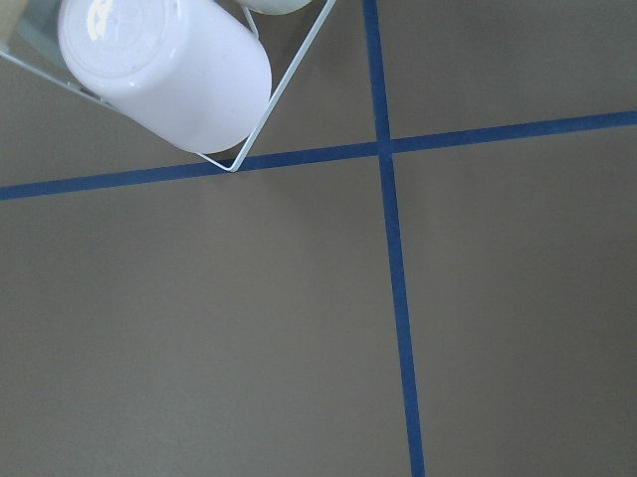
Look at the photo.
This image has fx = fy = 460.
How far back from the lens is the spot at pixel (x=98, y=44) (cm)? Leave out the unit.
18.0
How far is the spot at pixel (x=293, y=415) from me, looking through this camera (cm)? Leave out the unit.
35.0
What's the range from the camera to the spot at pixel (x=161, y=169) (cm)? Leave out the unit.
34.5
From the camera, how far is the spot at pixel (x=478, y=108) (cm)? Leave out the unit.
32.8
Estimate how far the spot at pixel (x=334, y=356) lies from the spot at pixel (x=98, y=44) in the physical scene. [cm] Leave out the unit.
25.2
